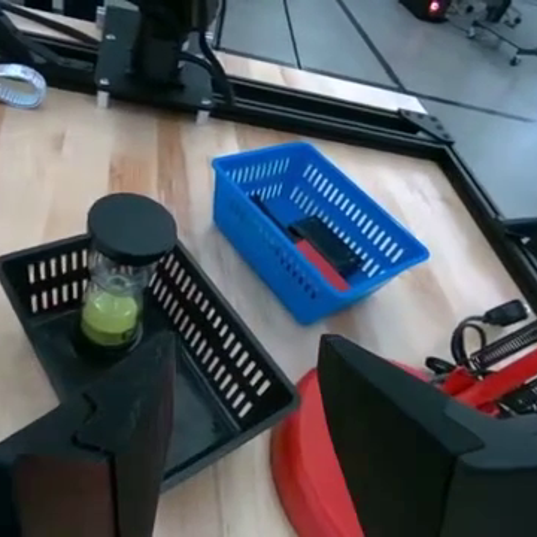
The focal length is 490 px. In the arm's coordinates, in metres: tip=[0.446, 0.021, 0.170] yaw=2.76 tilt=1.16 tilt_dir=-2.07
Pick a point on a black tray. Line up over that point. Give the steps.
Black tray: pixel (236, 396)
Going straight down, the gripper lands: below the picture
Error right in the picture ≈ 0.051 m
Error up in the picture ≈ 0.090 m
Picture right, in the arm's axes = (cos(yaw), sin(yaw)) = (cos(2.76), sin(2.76)) = (-0.928, 0.372)
Picture up, in the arm's axes = (-sin(yaw), cos(yaw)) = (-0.372, -0.928)
Move = error right * picture right + error up * picture up = 0.051 * (-0.928, 0.372) + 0.090 * (-0.372, -0.928) = (-0.081, -0.065) m
Target = tip + move = (0.446, 0.021) + (-0.081, -0.065) = (0.365, -0.044) m
Length of the move = sqrt((-0.081)^2 + (-0.065)^2) = 0.104 m
Already lined up (within 0.02 m)? 0.104 >= 0.02, so no
